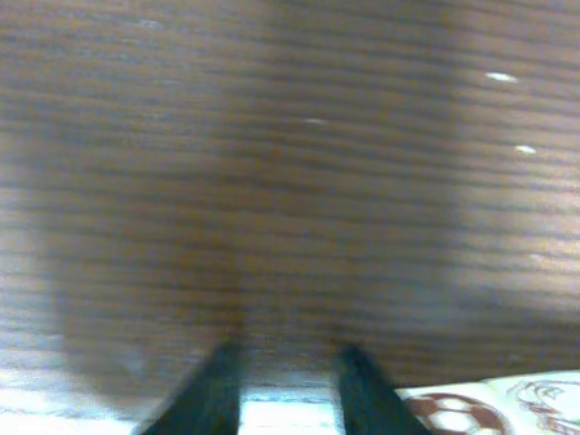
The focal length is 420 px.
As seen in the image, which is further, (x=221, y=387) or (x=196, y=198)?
(x=196, y=198)

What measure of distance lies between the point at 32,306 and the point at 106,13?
64 mm

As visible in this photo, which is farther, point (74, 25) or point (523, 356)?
point (523, 356)

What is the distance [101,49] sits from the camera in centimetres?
8.6

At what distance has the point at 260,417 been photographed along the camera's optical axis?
0.327 ft

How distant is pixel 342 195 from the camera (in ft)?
0.313

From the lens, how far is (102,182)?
8.9cm

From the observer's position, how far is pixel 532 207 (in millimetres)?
101

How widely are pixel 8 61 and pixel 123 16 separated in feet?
0.082

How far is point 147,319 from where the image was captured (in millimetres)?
94

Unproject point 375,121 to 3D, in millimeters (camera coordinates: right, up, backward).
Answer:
(19, 21, -94)

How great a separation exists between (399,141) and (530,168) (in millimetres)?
33

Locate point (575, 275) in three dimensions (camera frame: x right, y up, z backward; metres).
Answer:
(0.072, -0.015, -0.105)

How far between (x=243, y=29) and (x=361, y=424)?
0.259 ft

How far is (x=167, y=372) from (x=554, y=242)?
0.323 ft

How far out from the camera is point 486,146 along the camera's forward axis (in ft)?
0.321

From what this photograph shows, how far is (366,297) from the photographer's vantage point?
0.099m

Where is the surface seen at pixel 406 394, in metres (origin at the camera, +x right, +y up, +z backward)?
(0.028, -0.043, -0.102)

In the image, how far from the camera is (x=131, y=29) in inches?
3.37

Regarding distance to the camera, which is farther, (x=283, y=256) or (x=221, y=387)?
(x=283, y=256)

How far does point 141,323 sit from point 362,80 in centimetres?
7.3
